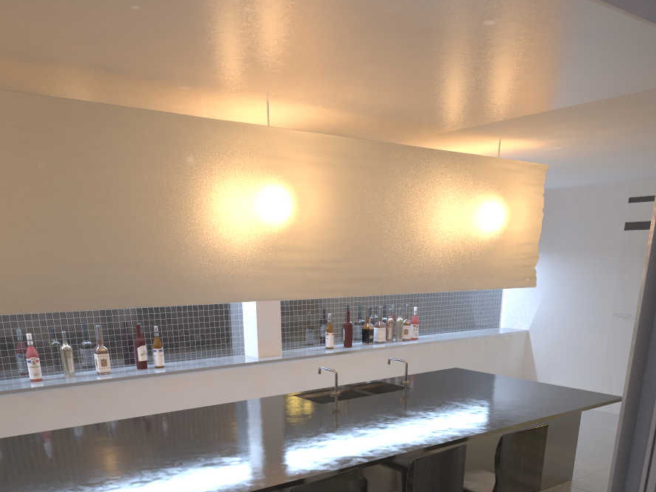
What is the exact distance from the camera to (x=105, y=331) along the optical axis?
100 inches

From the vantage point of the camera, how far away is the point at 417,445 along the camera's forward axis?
1582 mm

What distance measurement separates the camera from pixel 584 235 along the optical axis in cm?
370

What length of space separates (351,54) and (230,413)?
3.63 feet

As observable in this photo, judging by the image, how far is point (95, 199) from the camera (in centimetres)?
144

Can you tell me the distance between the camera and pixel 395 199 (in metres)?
1.97

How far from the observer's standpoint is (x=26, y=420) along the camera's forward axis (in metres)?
2.15

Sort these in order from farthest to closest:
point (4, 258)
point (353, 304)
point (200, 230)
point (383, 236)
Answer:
point (353, 304) > point (383, 236) > point (200, 230) > point (4, 258)

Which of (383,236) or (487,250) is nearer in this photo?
(383,236)

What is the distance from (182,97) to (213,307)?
4.29 feet

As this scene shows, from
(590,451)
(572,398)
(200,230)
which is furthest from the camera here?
(590,451)

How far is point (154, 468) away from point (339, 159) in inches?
38.2

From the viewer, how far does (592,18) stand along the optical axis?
1.21m

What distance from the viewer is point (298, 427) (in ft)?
5.84

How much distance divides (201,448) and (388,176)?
3.13 feet

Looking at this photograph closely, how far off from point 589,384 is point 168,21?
317 cm

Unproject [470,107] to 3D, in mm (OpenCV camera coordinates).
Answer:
(373, -335, 1830)

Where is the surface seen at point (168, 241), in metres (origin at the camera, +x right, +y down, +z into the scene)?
(-0.38, -0.01, 1.53)

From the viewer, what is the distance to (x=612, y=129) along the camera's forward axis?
214 centimetres

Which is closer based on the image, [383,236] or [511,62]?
[511,62]

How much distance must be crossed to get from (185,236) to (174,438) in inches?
22.0

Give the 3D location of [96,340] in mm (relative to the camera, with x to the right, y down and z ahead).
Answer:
(-917, 356, 2434)

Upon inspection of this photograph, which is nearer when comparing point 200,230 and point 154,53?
point 154,53
